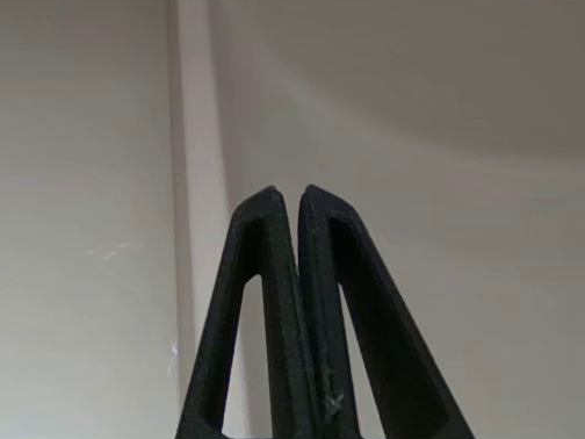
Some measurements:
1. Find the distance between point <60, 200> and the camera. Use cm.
34.9
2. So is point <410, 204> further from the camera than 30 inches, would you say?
no
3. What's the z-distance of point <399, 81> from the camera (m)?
0.458
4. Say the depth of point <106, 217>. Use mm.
345
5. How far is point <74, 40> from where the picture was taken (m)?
0.440
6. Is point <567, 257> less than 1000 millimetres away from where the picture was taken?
yes
